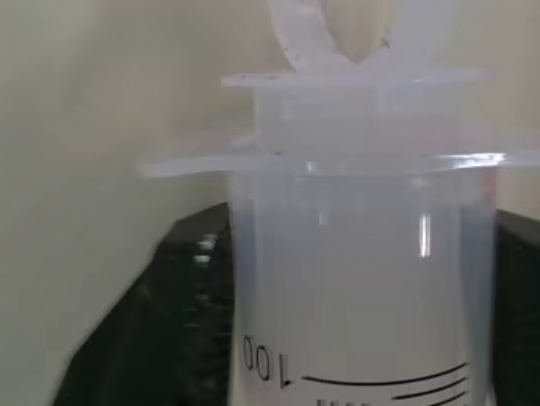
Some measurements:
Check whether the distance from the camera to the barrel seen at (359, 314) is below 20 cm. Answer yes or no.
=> yes
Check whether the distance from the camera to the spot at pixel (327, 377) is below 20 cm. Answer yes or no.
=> yes
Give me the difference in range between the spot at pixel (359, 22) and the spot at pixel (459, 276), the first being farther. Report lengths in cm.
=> 2.4 cm
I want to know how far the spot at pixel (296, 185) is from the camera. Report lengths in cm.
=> 8.2 cm
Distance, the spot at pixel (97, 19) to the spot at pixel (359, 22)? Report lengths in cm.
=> 4.4 cm
